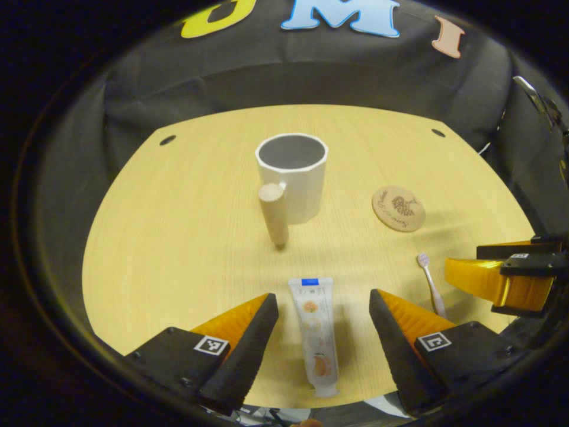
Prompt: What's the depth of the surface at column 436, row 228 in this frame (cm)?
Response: 22.0 cm.

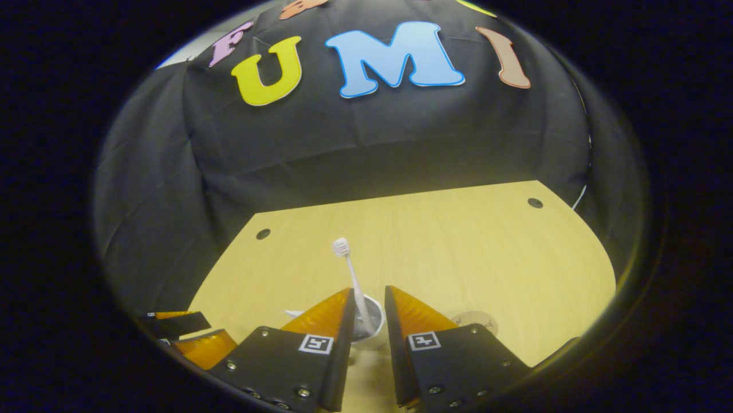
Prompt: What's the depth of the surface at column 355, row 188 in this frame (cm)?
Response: 61.4 cm.

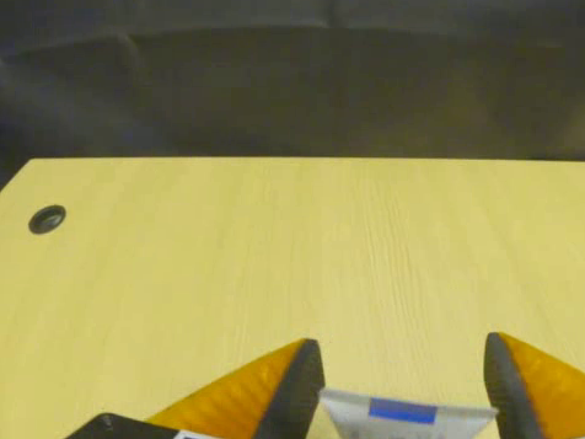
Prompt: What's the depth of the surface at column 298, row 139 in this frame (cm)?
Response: 56.0 cm.

